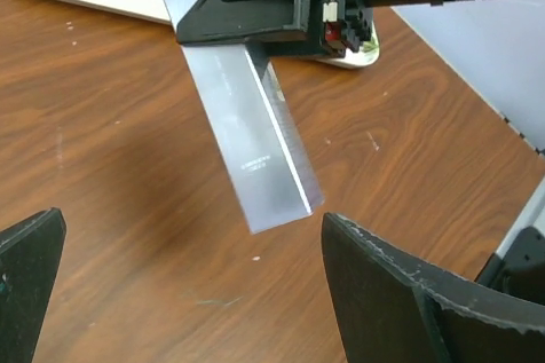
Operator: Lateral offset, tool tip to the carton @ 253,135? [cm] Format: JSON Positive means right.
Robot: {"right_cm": 3.0}
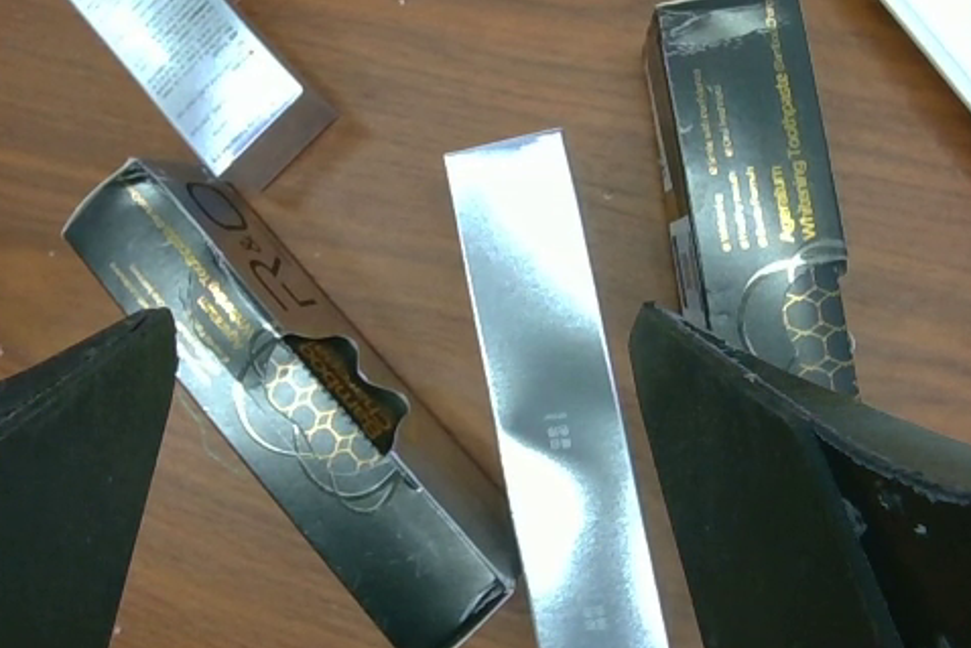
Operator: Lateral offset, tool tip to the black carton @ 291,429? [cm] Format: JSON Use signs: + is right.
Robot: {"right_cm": -3.5}
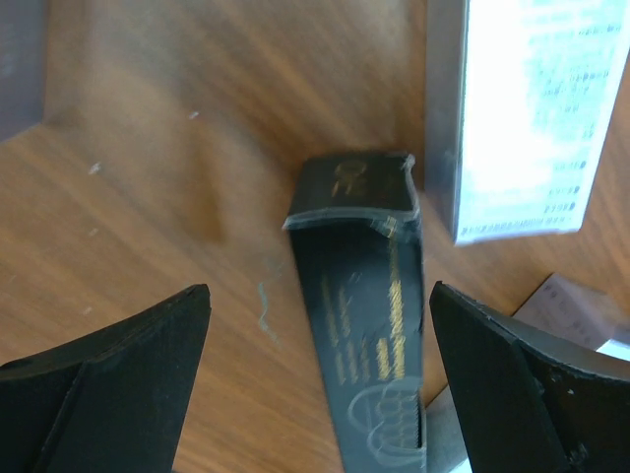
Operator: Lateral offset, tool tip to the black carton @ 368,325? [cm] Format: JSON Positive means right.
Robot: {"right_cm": 1.7}
